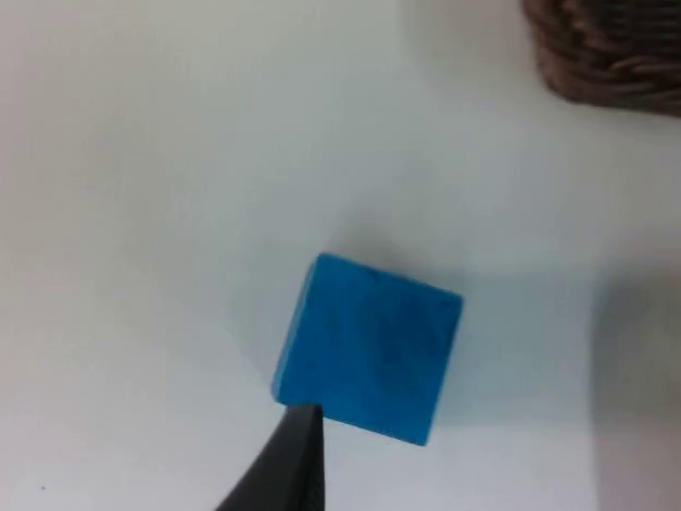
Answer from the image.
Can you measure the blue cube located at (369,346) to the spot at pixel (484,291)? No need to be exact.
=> Best guess: 75 mm.
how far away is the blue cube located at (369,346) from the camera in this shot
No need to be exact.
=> Roughly 204 mm.
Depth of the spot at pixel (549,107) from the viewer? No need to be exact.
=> About 275 mm.
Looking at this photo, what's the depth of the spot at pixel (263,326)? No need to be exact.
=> About 247 mm from the camera.
